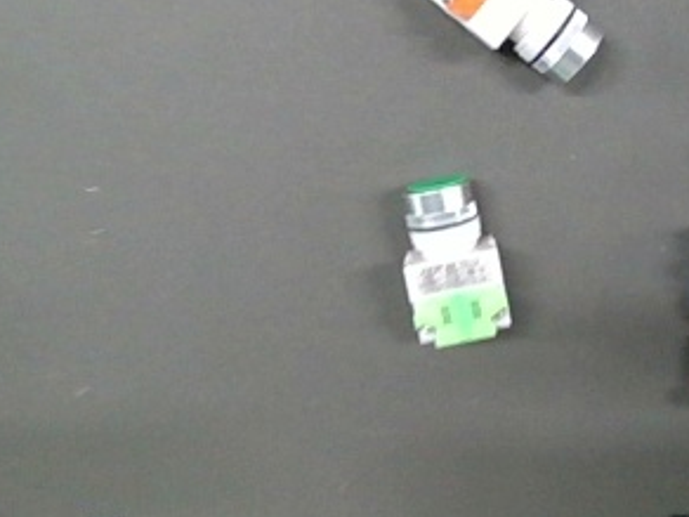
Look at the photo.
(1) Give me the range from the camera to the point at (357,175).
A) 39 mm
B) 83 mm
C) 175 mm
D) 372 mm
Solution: D
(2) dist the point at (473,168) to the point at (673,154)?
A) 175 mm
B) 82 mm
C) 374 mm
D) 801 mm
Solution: B
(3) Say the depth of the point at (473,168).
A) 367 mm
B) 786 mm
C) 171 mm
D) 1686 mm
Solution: A
